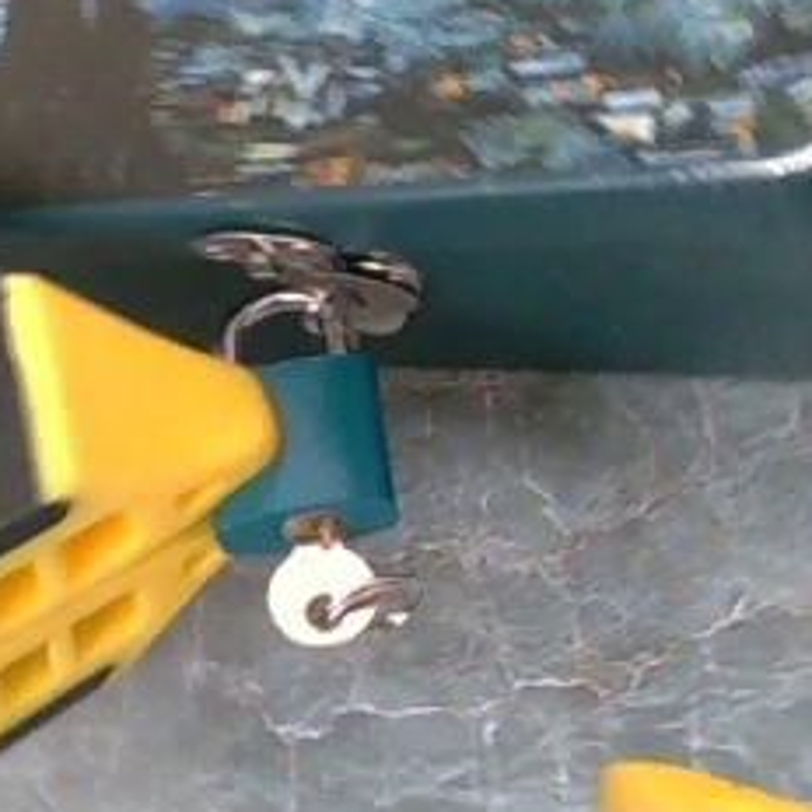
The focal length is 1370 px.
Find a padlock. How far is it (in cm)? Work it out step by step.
Position in the image: (316, 442)
Edges: (282, 363), (305, 512)
Apparent span = sqrt((305 - 282)^2 + (512 - 363)^2) = 151 px
Actual span ≈ 2.2 cm
Distance from the camera = focal length * actual span / apparent span = 1370 * 2.2 / 151 = 20.0 cm
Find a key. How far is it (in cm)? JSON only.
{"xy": [334, 600], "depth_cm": 18.2}
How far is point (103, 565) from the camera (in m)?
0.174
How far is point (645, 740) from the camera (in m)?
0.198
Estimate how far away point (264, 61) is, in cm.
18.7
